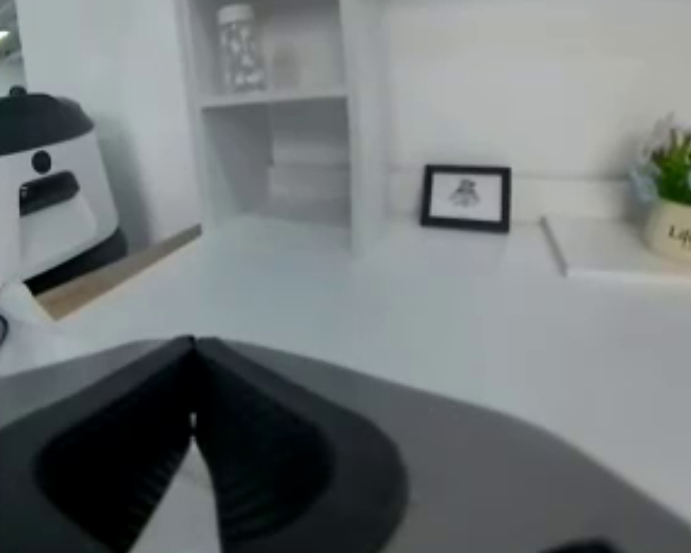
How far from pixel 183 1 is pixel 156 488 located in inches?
24.64

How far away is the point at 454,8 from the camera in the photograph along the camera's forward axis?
0.559 meters

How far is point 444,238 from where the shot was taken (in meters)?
0.647

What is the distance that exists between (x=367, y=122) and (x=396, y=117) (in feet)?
0.684

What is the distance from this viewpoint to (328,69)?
2.197ft

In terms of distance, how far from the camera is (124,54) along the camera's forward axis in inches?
30.45

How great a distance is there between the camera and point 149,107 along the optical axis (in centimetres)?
83.8

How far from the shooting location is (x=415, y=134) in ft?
2.263

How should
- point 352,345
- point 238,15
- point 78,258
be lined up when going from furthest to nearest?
point 78,258 → point 238,15 → point 352,345

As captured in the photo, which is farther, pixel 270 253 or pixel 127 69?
pixel 127 69

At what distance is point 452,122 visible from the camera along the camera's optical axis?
66.2cm

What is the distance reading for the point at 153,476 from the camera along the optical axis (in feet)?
0.310

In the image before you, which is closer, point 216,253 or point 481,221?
point 216,253

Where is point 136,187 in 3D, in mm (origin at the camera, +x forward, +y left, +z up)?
(994, 640, 254)

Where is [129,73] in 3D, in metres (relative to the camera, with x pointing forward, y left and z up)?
(0.801, 0.591, 0.564)

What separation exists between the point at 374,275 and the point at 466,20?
46.5 cm

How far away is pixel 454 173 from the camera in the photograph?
2.246 ft

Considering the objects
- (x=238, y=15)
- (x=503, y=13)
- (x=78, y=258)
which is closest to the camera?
(x=238, y=15)

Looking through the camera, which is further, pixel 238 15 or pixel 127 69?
pixel 127 69

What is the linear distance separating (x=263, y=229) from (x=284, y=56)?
0.374 metres

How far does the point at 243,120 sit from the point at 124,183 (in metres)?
0.618

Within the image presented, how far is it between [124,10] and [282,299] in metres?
0.934

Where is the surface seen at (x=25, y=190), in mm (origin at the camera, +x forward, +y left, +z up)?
(563, 664, 144)
